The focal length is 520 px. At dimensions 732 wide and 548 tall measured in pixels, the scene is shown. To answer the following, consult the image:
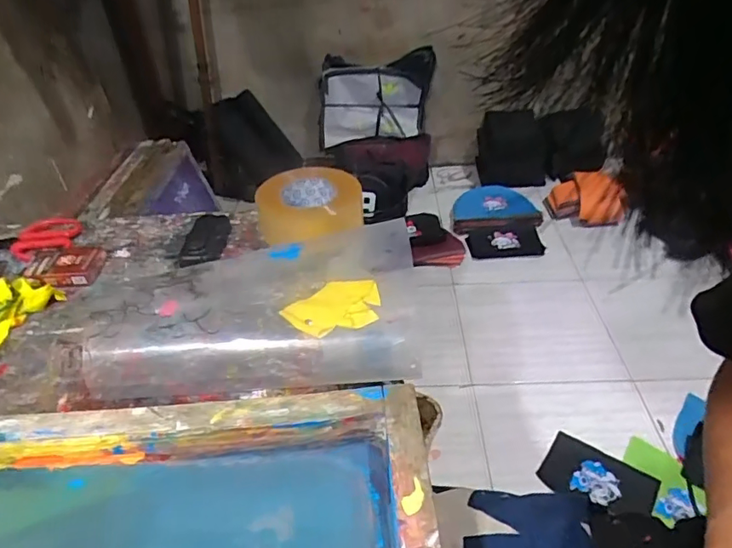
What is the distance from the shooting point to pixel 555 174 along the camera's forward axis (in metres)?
1.851

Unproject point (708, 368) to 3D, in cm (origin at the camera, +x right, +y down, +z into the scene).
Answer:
(80.6, 22.1, 121.4)

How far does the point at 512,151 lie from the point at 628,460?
109.7 centimetres

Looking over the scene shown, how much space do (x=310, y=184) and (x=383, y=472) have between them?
1.319 ft

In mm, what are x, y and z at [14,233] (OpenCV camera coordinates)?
(-516, -59, 758)

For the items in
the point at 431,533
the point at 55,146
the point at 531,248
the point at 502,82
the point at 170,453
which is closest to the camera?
the point at 431,533

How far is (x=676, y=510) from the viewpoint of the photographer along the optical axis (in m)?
0.992

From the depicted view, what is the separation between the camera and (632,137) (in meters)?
1.696

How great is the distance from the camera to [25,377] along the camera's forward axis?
0.548 meters

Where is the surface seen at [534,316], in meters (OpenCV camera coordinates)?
(0.457, 0.117, 1.403)

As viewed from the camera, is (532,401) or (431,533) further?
(532,401)

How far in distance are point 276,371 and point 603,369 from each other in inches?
39.51

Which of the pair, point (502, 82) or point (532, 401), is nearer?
point (532, 401)

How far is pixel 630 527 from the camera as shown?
1.481 feet

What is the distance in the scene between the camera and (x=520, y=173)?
1.848m

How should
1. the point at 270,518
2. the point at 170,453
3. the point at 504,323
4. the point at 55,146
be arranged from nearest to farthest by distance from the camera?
the point at 270,518 → the point at 170,453 → the point at 55,146 → the point at 504,323

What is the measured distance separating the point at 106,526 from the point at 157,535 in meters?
0.045

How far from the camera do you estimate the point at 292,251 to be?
0.542m

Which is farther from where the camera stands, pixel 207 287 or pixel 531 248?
pixel 531 248

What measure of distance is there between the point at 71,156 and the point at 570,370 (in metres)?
1.207

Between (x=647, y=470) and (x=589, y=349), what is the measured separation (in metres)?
0.329

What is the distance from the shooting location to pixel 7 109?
89.1 cm

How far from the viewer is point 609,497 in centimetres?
102.7
